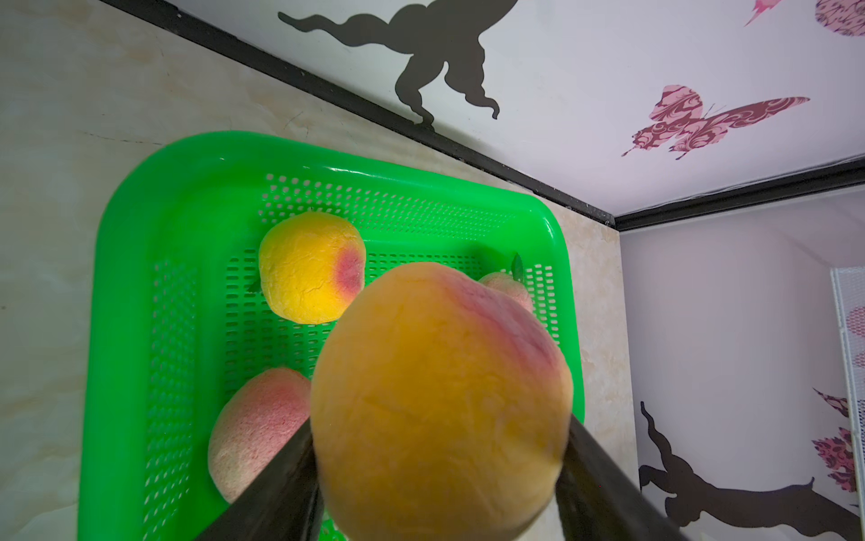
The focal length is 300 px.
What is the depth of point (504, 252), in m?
0.382
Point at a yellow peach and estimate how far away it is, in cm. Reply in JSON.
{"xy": [440, 403], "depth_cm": 6.7}
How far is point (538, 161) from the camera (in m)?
0.478
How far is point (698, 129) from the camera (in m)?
0.416
